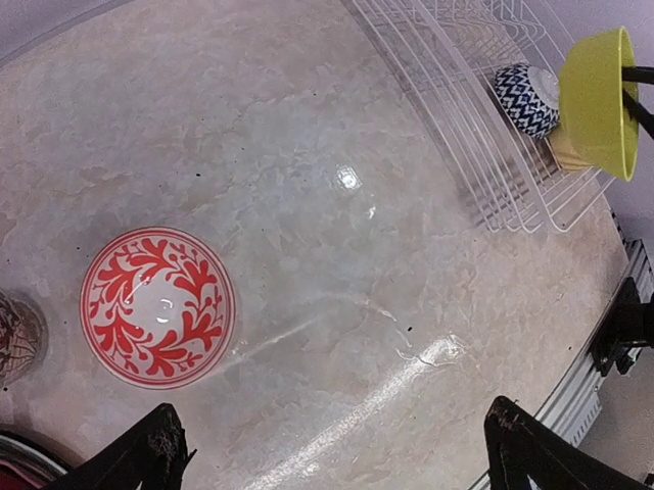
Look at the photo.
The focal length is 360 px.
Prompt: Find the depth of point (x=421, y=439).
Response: roughly 12.9 in

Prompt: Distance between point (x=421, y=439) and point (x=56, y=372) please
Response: roughly 14.0 in

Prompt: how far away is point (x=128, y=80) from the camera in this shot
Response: roughly 11.9 in

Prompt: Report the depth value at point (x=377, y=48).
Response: roughly 15.9 in

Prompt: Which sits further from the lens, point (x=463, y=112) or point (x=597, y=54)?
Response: point (x=463, y=112)

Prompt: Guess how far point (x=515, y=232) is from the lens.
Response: roughly 16.4 in

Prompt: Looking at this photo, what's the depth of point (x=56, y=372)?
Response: roughly 9.4 in

